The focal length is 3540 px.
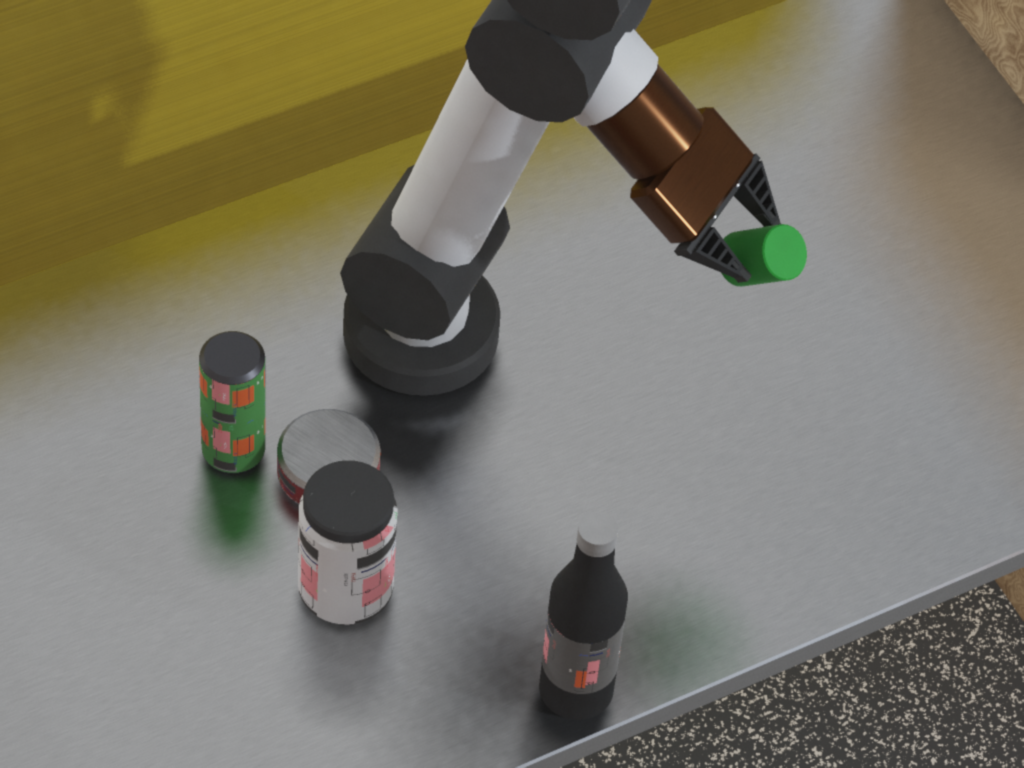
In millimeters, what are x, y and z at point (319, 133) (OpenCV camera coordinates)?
(-182, -237, 3346)

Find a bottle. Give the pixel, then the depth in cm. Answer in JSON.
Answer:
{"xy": [585, 624], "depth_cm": 269.7}

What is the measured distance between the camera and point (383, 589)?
2.829 m

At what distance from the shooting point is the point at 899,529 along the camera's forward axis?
2.935m

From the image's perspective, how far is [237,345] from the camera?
284.1cm

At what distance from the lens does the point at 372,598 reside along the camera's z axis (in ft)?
9.267

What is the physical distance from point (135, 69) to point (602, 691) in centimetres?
75.0

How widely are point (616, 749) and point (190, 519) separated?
740mm

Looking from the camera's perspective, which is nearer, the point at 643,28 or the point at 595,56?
the point at 595,56

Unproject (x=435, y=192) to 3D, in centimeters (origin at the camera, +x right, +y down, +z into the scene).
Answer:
(-6.0, -15.1, 280.0)

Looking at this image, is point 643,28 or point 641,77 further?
point 643,28

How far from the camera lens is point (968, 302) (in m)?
3.078

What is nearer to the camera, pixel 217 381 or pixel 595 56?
pixel 595 56

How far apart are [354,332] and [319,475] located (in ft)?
0.773

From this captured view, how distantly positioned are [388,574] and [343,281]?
0.849 feet

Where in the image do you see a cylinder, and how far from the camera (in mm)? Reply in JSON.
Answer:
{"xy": [768, 253], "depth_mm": 2694}

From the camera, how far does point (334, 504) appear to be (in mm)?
2759

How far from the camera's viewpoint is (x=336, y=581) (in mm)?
2793

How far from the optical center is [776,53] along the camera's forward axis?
3.234 metres
